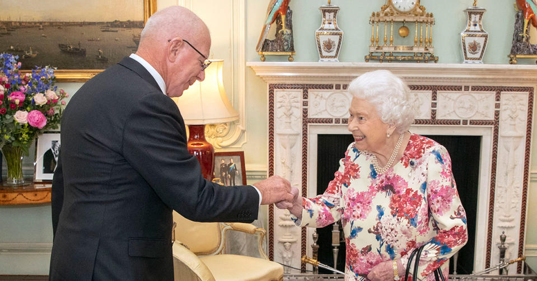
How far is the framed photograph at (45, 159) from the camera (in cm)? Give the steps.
Opposite edges: (49, 132), (43, 181)
Real size ~ 39.7 cm
Size in pixels = sqrt((49 - 43)**2 + (181 - 132)**2) = 49 px
Focal length ~ 490 px
Distance = focal length * real size / size in pixels = 490 * 39.7 / 49 = 397.0 cm
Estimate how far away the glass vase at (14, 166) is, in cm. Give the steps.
Opposite edges: (11, 145), (13, 186)
Real size ~ 30.9 cm
Size in pixels = sqrt((13 - 11)**2 + (186 - 145)**2) = 41 px
Distance = focal length * real size / size in pixels = 490 * 30.9 / 41 = 369.3 cm
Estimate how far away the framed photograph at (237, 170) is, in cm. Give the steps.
Opposite edges: (230, 151), (230, 185)
Real size ~ 28.0 cm
Size in pixels = 185 - 151 = 34 px
Distance = focal length * real size / size in pixels = 490 * 28.0 / 34 = 403.5 cm
